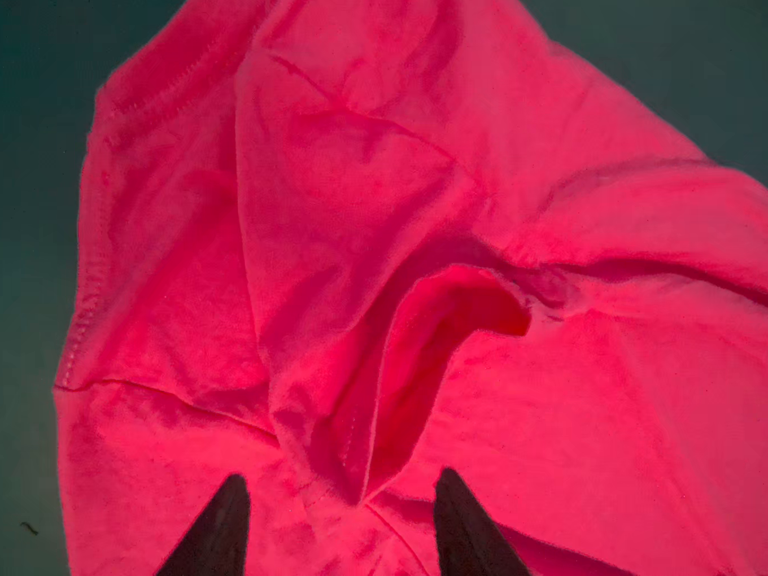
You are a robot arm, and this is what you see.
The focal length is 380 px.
**Which direction and how far sideways to align the fingertips with the pink-red fabric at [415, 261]?**
Right by 4.0 cm.

**Determine the axial distance between the fingertips and the pink-red fabric.**
10.7 cm.

